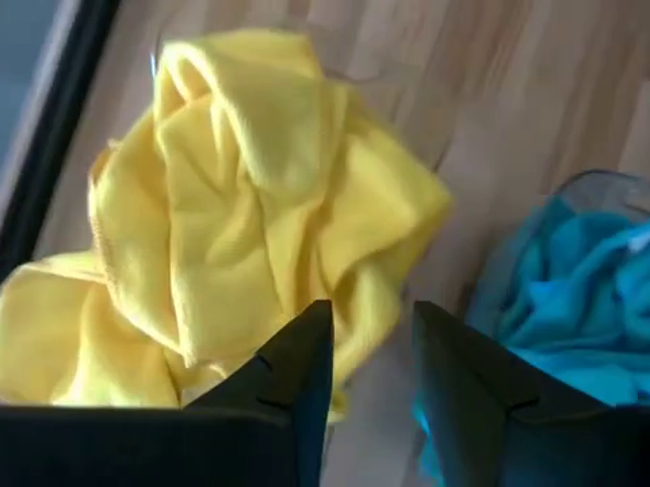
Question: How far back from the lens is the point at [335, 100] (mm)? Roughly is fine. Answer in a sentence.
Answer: From the lens, the point at [335, 100] is about 225 millimeters away.

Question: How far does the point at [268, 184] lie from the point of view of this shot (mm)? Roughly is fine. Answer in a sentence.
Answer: Looking through the camera, the point at [268, 184] is about 219 millimeters away.

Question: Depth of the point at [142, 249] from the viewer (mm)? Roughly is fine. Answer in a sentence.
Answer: The estimated depth of the point at [142, 249] from the camera is 207 millimeters.

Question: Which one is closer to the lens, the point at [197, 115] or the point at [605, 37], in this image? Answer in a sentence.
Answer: Depth-wise, of the point at [197, 115] and the point at [605, 37], the nearer is the point at [197, 115].

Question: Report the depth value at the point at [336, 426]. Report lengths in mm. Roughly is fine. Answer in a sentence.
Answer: As far as I can tell, the point at [336, 426] is 322 millimeters from the camera.

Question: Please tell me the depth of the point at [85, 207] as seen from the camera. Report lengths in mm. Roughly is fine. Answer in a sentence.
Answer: The range from the camera to the point at [85, 207] is 328 millimeters.

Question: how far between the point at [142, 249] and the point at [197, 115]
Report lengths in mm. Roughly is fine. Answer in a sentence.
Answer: The actual distance between the point at [142, 249] and the point at [197, 115] is close to 69 millimeters.

